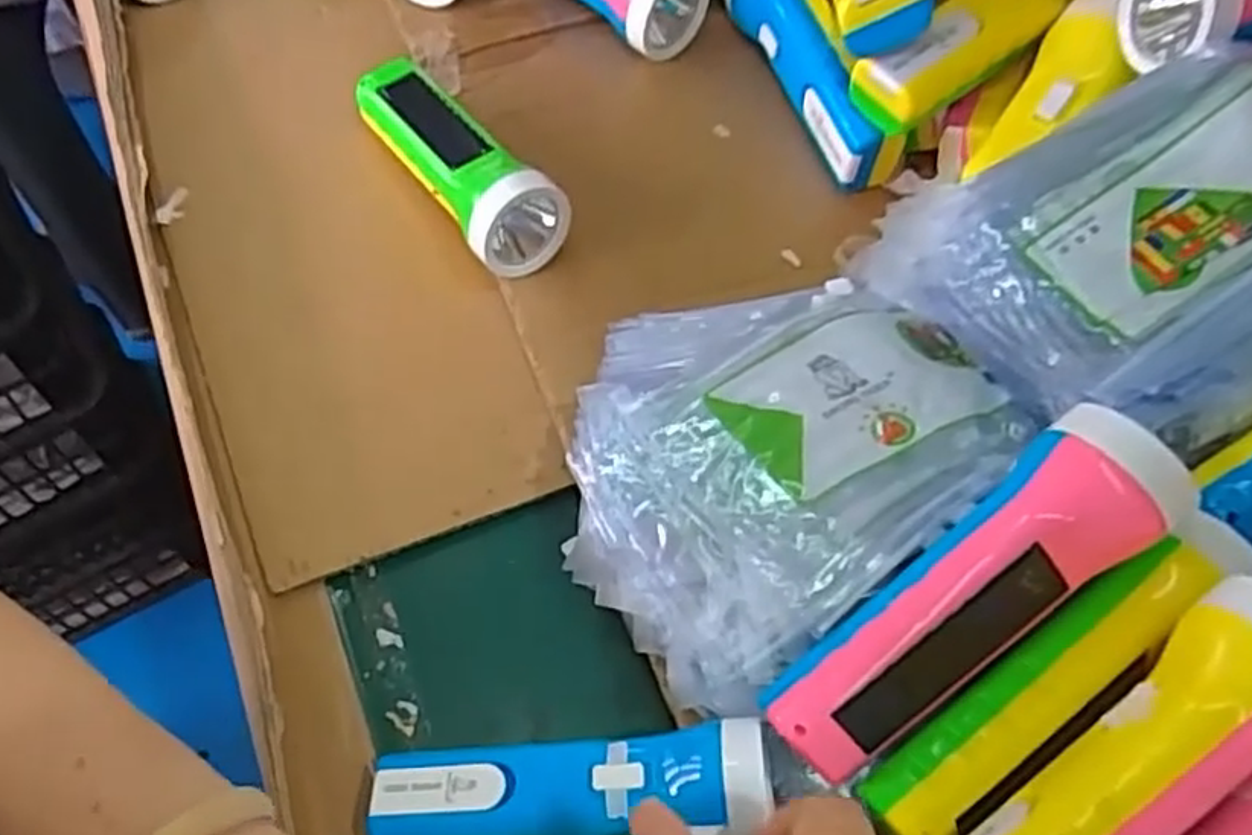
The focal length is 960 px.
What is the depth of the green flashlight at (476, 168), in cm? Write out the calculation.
Endpoints: (383, 63), (551, 263)
Physical size: about 14.4 cm
Apparent size = sqrt((551 - 383)^2 + (263 - 63)^2) = 261 px
Distance = focal length * physical size / apparent size = 960 * 14.4 / 261 = 53.0 cm
